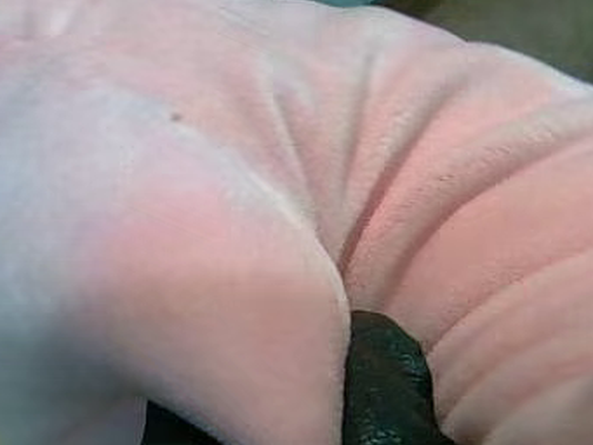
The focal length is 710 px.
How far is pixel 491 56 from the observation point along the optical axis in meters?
0.13

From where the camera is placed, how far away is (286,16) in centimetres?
13.8

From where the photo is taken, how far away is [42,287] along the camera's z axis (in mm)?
72

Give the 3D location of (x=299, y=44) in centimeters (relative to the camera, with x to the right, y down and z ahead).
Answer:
(0.0, -3.1, 12.8)

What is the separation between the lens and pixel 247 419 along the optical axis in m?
0.06

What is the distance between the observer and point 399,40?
0.459ft

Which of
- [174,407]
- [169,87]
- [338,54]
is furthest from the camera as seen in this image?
[338,54]

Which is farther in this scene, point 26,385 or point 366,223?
point 366,223

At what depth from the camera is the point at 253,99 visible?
106mm

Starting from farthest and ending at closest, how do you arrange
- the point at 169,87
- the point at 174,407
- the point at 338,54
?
the point at 338,54
the point at 169,87
the point at 174,407

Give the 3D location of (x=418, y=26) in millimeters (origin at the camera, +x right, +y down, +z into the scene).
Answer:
(24, -39, 151)

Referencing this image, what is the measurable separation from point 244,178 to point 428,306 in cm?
3.9

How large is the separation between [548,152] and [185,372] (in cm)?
6.7

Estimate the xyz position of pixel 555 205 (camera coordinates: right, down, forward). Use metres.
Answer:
(0.033, -0.002, 0.096)

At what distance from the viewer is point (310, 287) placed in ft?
0.22

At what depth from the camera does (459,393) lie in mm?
76

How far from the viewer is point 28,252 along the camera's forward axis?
0.243ft

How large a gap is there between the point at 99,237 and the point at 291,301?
20 millimetres

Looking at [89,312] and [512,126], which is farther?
[512,126]

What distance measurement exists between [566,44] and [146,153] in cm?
58.9

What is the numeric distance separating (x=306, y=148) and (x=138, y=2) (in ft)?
0.13

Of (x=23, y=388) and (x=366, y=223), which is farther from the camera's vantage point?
(x=366, y=223)
